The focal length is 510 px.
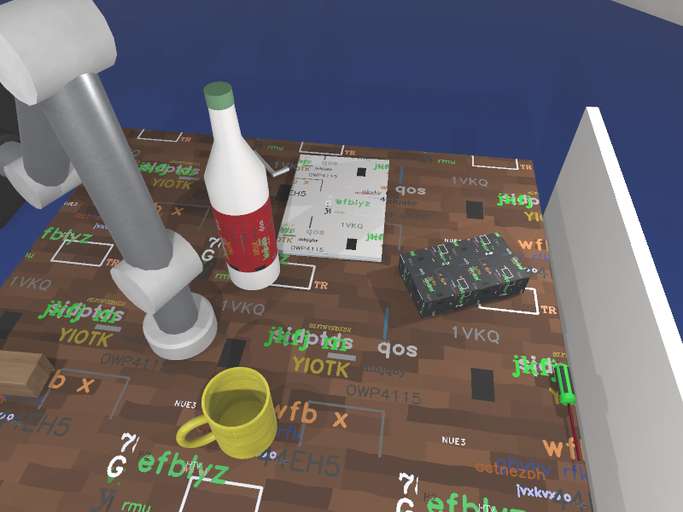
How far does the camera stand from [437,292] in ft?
2.26

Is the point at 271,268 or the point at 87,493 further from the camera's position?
the point at 271,268

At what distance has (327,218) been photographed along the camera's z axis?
83.1cm

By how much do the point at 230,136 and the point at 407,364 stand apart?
0.36 m

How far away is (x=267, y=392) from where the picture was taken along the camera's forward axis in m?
0.55

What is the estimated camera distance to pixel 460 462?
1.886 ft

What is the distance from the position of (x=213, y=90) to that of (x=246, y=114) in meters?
1.88

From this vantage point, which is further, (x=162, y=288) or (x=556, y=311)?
(x=556, y=311)

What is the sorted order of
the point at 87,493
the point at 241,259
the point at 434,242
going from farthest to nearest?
the point at 434,242
the point at 241,259
the point at 87,493

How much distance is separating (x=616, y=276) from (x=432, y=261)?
0.24 metres

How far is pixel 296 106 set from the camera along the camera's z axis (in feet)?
7.80

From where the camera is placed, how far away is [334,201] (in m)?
0.86

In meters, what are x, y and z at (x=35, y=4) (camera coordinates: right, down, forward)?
(-0.229, -0.189, 0.381)

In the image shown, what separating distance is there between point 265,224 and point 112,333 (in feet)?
0.86

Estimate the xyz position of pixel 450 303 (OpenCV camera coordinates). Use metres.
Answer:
(0.150, 0.065, 0.699)

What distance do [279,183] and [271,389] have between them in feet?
1.32

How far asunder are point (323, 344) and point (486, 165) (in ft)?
1.57

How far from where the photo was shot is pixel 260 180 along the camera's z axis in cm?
61.9

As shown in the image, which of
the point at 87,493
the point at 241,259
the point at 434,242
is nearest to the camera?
the point at 87,493

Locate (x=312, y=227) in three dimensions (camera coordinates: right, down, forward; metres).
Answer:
(-0.046, -0.046, 0.816)

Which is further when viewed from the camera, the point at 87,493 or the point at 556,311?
the point at 556,311

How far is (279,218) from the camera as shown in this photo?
84.6cm

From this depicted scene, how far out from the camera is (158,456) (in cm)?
58.2
